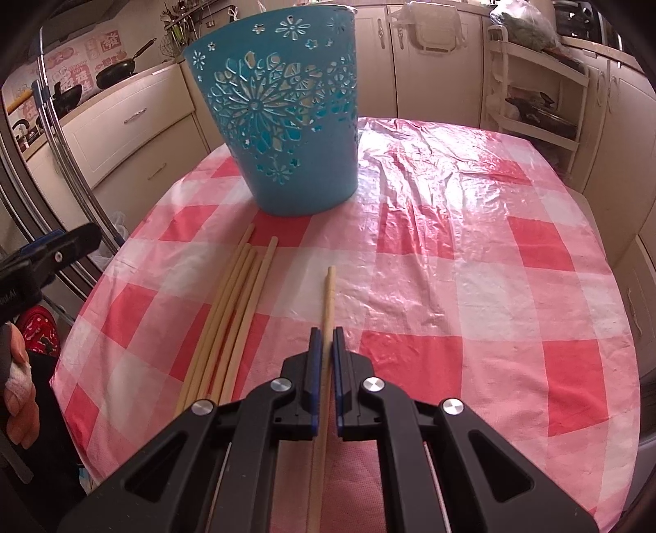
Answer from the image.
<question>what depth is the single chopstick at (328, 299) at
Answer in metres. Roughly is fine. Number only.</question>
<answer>0.15</answer>
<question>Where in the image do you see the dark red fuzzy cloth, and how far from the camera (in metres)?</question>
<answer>Dark red fuzzy cloth not found</answer>
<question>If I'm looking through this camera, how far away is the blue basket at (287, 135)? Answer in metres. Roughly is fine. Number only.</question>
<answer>0.14</answer>
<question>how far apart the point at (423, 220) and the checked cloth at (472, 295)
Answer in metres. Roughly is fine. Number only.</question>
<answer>0.07</answer>
